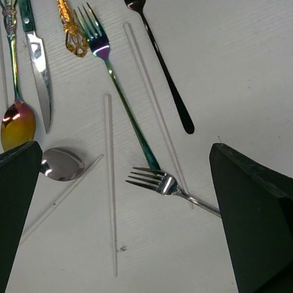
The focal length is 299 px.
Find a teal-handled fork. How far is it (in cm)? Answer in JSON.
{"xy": [115, 80], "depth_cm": 34.1}
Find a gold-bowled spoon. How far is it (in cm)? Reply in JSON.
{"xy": [16, 124], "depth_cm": 33.6}
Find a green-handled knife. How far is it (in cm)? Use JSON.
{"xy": [32, 43], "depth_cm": 34.3}
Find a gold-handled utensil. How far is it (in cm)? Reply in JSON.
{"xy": [60, 0], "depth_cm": 32.7}
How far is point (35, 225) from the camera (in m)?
0.377
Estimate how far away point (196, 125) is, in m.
0.348
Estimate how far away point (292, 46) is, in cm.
33.0
